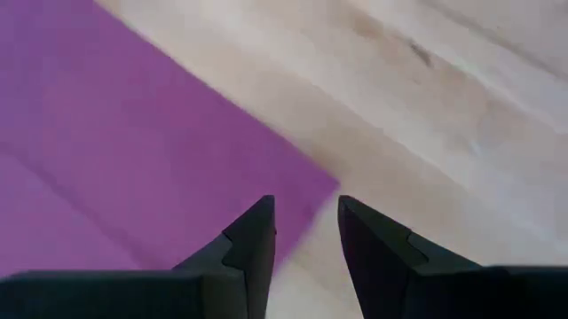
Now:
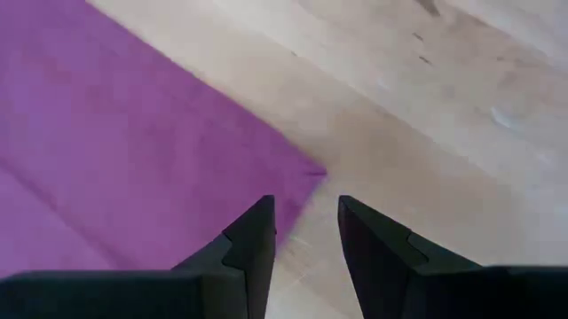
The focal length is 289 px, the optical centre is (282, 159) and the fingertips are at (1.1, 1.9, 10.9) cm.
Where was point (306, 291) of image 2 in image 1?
[316, 287]
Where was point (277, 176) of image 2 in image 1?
[293, 183]
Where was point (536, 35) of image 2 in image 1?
[505, 88]
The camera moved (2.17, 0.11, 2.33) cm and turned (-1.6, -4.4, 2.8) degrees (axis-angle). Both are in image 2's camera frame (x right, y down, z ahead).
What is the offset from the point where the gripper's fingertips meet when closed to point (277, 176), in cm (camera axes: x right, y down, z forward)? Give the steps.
Match in image 1: (293, 183)
Lens distortion: small
Corrected for the turn = (293, 183) rotated by (1.6, 4.4, -2.8) degrees = (316, 174)
Parallax in x = 316 - 277 = 39 px
Pixels from centre = 316 - 282 = 34 px
Depth = (focal length * move right - pixels from centre * move ahead) / parallax = (289 * 2.17 - 34 * 2.33) / 39 = (627.13 - 79.22) / 39 = 547.91 / 39 = 14.0 cm
Right of the camera = (x - centre x) * depth / focal length = (277 - 282) * 14.0 / 289 = -0.2 cm
Down from the camera = (y - centre y) * depth / focal length = (176 - 159) * 14.0 / 289 = 0.8 cm
From the fingertips = (right, down, depth) - fingertips = (-0.2, 0.8, 14.0) - (1.1, 1.9, 10.9) = (-1.3, -1.1, 3.1) cm
Between the fingers? no
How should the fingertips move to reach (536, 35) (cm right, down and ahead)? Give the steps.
Match in image 1: (505, 88)
Lens distortion: small
Corrected for the turn = (505, 88) rotated by (1.6, 4.4, -2.8) degrees = (540, 62)
Parallax in y = 62 - 35 = 27 px
Pixels from centre = 62 - 159 = -97 px
Depth = (focal length * move down - pixels from centre * move ahead) / parallax = (289 * 0.11 - (-97) * 2.33) / 27 = (31.79 - (-226.01)) / 27 = 257.8 / 27 = 9.5 cm
Right of the camera = (x - centre x) * depth / focal length = (536 - 282) * 9.5 / 289 = 8.3 cm
Down from the camera = (y - centre y) * depth / focal length = (35 - 159) * 9.5 / 289 = -4.1 cm
From the fingertips = (right, down, depth) - fingertips = (8.3, -4.1, 9.5) - (1.1, 1.9, 10.9) = (7.2, -6.0, -1.4) cm
Between the fingers? no
